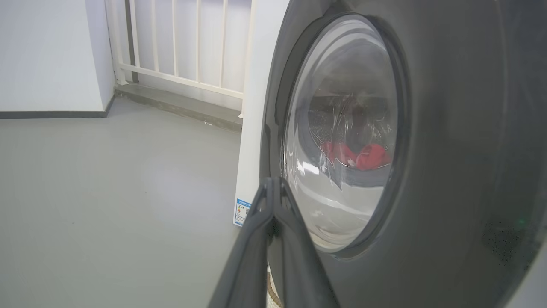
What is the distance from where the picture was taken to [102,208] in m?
0.712

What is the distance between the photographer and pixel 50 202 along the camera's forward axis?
687mm

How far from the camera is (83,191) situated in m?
0.760

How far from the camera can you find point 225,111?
53.73 inches

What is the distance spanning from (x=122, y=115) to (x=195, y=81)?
55.4cm

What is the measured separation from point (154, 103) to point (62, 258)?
42.90 inches

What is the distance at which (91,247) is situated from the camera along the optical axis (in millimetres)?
584

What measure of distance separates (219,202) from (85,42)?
3.940 feet

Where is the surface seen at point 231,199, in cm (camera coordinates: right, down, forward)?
(-16.0, 20.1, 84.2)

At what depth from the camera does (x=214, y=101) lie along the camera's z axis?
1.401 m

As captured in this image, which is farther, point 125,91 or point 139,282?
point 125,91

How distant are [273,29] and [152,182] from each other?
0.771 m

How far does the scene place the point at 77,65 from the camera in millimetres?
1147

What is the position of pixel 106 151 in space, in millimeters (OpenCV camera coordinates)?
(-811, 10, 1002)

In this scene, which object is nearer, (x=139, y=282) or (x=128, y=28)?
(x=139, y=282)

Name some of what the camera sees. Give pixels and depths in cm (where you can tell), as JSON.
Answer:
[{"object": "white wall", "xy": [42, 51]}, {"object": "blue label", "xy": [243, 212]}, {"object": "white railing", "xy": [175, 43], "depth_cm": 127.1}]

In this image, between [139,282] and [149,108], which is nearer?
[139,282]

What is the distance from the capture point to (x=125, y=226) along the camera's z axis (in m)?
0.667
